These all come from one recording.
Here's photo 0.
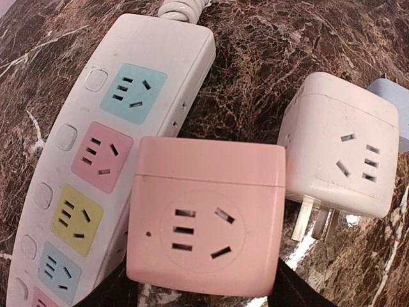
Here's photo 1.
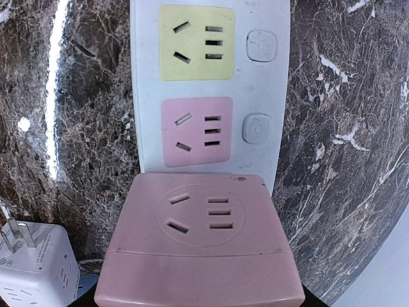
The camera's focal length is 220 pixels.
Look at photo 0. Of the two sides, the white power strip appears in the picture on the left.
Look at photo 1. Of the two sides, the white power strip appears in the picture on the right.
